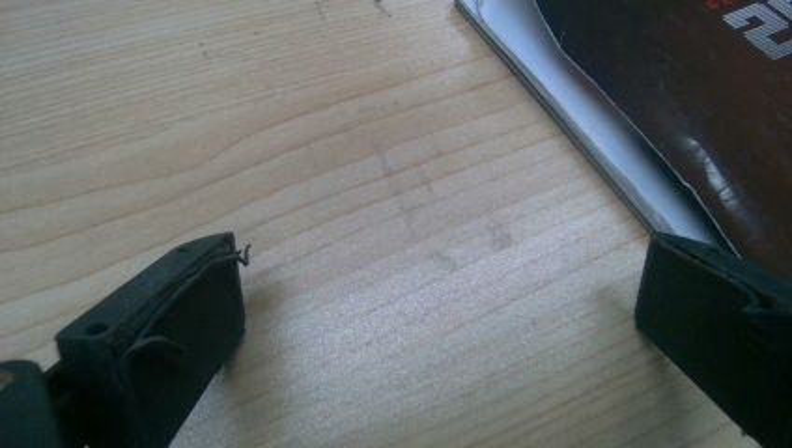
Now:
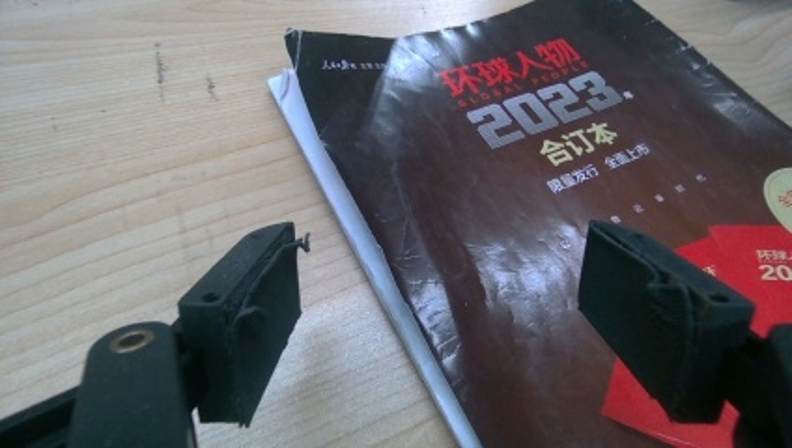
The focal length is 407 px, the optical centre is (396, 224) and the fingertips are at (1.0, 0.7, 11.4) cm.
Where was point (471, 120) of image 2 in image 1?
[732, 25]
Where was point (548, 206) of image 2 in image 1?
out of view
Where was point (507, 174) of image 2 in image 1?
out of view
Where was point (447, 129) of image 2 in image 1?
[705, 37]
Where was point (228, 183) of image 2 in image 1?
[431, 114]
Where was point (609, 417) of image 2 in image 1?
out of view
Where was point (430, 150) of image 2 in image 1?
[694, 63]
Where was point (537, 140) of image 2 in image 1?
out of view
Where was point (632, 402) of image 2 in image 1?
out of view
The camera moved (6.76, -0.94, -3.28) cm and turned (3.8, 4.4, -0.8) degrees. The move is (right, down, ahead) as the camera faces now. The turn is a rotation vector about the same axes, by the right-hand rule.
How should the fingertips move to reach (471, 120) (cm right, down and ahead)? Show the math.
Match in image 1: (732, 25)
Lens distortion: small
Corrected for the turn = (732, 25) rotated by (-3.8, -4.4, 0.8) degrees = (676, 72)
Shift in x = 676 - 471 = 205 px
Pixels from centre = 676 - 396 = 280 px
Depth = (focal length * move right - pixels from centre * move ahead) / shift = (407 * 6.76 - 280 * (-3.28)) / 205 = (2751.32 - (-918.4)) / 205 = 3669.72 / 205 = 17.9 cm
Right of the camera = (x - centre x) * depth / focal length = (471 - 396) * 17.9 / 407 = 3.3 cm
Down from the camera = (y - centre y) * depth / focal length = (120 - 224) * 17.9 / 407 = -4.6 cm
Offset = (right, down, depth) - fingertips = (3.3, -4.6, 17.9) - (1.0, 0.7, 11.4) = (2.3, -5.3, 6.5) cm
Would the fingertips close on that exact spot? no
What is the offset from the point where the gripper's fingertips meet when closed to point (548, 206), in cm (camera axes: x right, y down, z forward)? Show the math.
Match in image 1: out of view, so can't triangulate
Estimated depth: about 15.6 cm
Right of the camera = (x - centre x) * depth / focal length = (548 - 396) * 15.6 / 407 = 5.8 cm
Down from the camera = (y - centre y) * depth / focal length = (206 - 224) * 15.6 / 407 = -0.7 cm
Offset = (right, down, depth) - fingertips = (5.8, -0.7, 15.6) - (1.0, 0.7, 11.4) = (4.8, -1.4, 4.2) cm
Would the fingertips close on that exact spot? no
